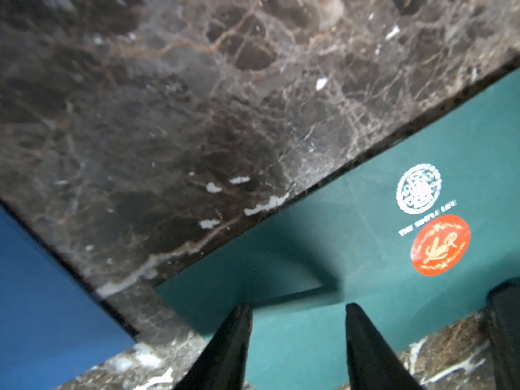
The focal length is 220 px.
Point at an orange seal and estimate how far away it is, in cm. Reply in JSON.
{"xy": [442, 241], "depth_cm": 10.4}
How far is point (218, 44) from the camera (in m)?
0.064
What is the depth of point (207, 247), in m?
0.083
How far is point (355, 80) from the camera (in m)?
0.077
